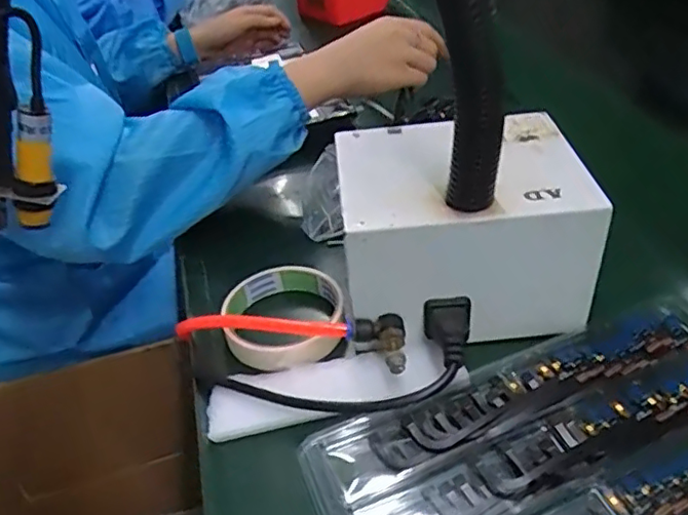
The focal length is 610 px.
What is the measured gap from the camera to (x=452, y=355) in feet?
1.180

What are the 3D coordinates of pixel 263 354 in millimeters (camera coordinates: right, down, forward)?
(-53, 64, 400)

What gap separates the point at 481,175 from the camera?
1.133ft

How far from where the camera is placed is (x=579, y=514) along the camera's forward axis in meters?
0.306

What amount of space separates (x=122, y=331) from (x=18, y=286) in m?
0.118

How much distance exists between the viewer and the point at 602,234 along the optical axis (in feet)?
1.171

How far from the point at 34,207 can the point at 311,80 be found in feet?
0.930

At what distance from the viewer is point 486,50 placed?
0.999 ft

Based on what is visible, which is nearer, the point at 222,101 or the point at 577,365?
the point at 577,365

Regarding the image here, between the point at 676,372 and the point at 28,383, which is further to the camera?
the point at 28,383

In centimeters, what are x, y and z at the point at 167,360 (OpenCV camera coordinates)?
(-20.1, 11.8, 69.4)

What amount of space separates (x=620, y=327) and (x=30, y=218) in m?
0.364

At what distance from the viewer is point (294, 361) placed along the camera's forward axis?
0.397m

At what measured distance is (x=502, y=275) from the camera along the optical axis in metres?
0.375

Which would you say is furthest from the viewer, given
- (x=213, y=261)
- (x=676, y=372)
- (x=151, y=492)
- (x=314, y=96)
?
(x=151, y=492)

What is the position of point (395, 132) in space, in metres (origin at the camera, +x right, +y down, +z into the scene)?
(0.037, -0.090, 0.439)

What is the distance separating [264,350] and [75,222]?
0.623 feet

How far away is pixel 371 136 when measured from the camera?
0.438 meters

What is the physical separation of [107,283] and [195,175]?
0.240 meters

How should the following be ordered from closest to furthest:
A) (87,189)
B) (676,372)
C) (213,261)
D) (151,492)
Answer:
(676,372) → (87,189) → (213,261) → (151,492)

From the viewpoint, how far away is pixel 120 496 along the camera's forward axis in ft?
2.670

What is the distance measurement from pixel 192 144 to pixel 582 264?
0.318m

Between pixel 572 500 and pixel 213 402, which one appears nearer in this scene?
pixel 572 500
